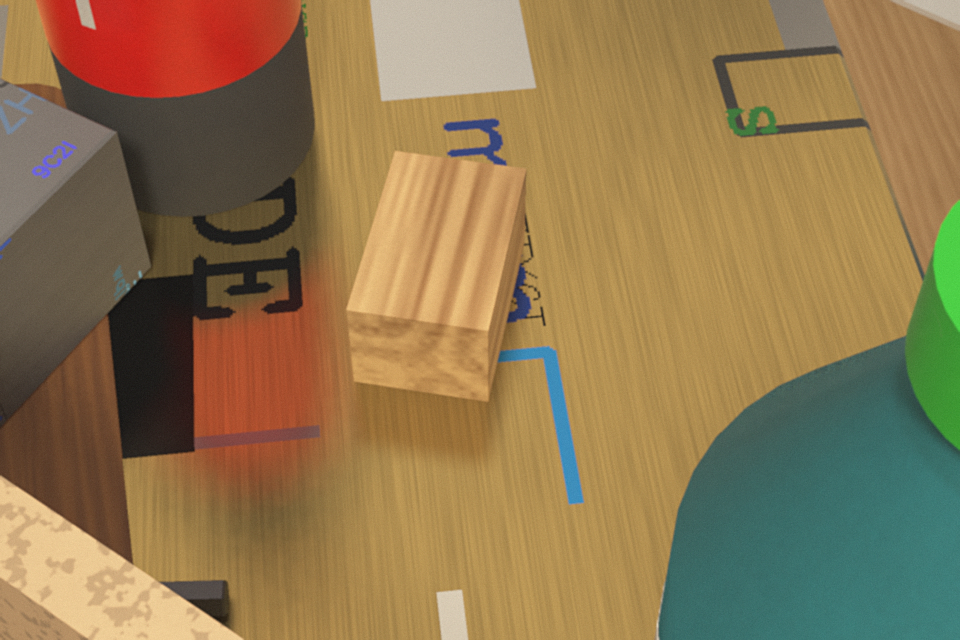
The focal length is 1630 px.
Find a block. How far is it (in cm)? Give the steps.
Pixel: (438, 276)
Edge pixels: (409, 389), (462, 160)
Size in pixels = √((462 - 409)² + (389 - 160)²) = 235 px
Physical size ≈ 5.4 cm
Depth = focal length × physical size / size in pixels = 1630 × 5.4 / 235 = 37.5 cm
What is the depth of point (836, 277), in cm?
38.4
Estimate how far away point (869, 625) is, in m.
0.165
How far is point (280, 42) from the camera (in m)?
0.373
